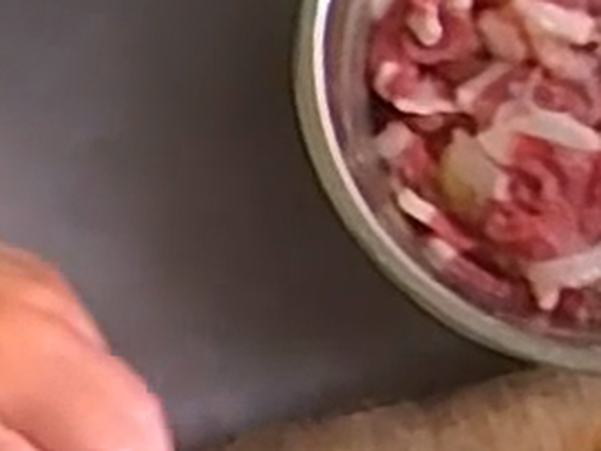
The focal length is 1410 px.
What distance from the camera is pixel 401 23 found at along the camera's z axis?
455 millimetres

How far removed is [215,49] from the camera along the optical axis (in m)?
0.495

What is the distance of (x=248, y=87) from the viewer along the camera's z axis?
490 mm

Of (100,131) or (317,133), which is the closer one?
(317,133)

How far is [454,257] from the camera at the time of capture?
17.70 inches

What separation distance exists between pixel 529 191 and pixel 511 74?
1.58 inches

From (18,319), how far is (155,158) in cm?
12.3

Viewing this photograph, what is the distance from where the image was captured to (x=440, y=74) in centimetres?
46.0

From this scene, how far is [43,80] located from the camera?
49.8 centimetres

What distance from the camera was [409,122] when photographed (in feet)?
1.511

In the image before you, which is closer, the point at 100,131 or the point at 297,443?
the point at 297,443

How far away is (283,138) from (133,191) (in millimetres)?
55

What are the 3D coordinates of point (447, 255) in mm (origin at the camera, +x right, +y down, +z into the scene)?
(47, 10, 450)

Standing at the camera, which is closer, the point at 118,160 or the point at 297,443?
the point at 297,443

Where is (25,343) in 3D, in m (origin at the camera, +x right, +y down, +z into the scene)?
(-0.073, 0.031, 0.375)

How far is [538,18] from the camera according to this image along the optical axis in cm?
44.5

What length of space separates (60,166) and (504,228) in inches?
6.23

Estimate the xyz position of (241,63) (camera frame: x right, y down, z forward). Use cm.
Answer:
(-2.0, -5.7, 49.2)

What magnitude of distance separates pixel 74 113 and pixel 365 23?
112 millimetres

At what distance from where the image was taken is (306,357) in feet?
1.534

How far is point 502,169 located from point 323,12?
75 millimetres
